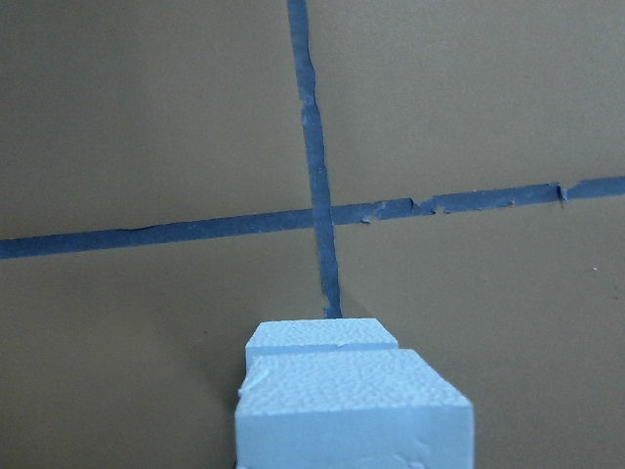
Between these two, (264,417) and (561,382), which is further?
(561,382)

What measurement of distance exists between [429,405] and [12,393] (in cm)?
21.7

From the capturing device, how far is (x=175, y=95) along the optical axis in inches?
9.18

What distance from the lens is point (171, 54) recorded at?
9.19 inches

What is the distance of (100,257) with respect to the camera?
231mm

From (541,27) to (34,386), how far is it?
321mm

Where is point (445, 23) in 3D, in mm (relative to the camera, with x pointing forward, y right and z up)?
(237, 69, 111)

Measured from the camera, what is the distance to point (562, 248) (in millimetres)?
236

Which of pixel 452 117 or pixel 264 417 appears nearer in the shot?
pixel 264 417

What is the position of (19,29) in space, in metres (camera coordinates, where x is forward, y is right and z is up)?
(0.232, -0.151, 0.107)

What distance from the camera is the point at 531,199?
237 millimetres

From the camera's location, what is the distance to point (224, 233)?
232mm

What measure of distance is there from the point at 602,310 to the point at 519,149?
9.4cm

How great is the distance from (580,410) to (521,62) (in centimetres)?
18.5

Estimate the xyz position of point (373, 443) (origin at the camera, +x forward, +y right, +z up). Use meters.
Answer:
(0.113, 0.015, -0.051)

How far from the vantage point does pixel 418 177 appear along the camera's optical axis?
235mm

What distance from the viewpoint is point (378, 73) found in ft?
0.774

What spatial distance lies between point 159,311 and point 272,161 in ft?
0.314

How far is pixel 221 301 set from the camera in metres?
0.232

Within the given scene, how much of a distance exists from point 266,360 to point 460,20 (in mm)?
199

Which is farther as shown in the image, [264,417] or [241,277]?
[241,277]
